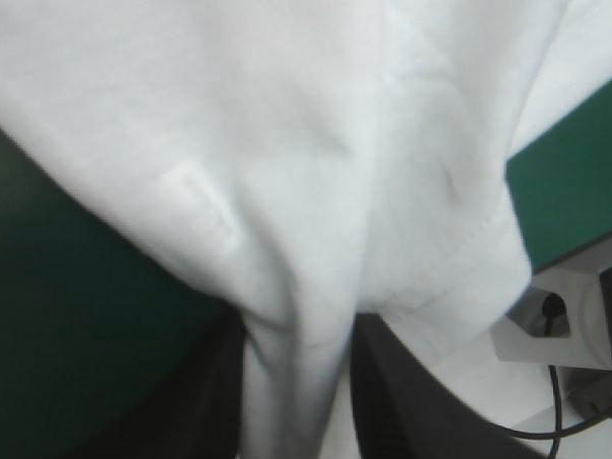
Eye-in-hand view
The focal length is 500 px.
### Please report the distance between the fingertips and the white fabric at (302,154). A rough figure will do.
0.05 m

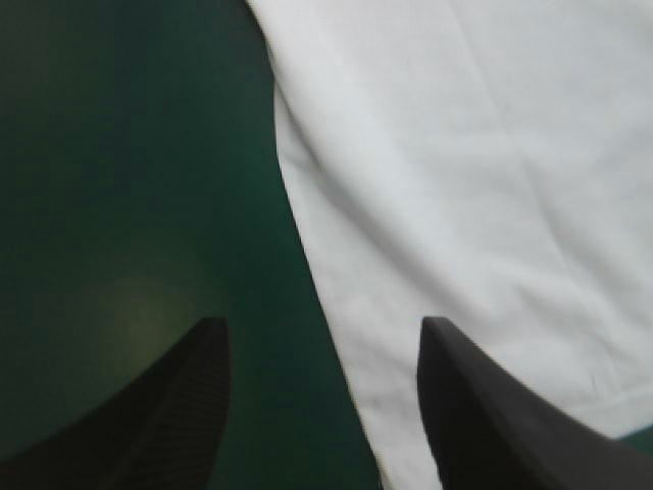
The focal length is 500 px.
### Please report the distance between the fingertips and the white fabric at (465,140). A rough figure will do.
0.15 m

